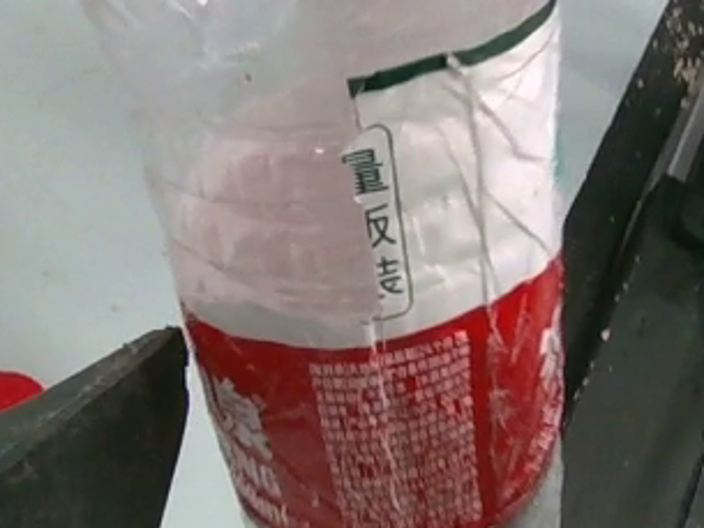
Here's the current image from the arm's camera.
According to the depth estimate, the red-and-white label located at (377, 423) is 4.9 inches from the camera.
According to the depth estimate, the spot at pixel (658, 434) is 14.1 inches from the camera.
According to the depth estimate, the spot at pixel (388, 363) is 4.7 inches from the camera.
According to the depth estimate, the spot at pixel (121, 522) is 5.0 inches from the camera.
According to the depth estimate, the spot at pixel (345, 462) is 5.1 inches from the camera.
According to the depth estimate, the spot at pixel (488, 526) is 5.4 inches from the camera.
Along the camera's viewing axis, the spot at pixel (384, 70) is 4.0 inches out.
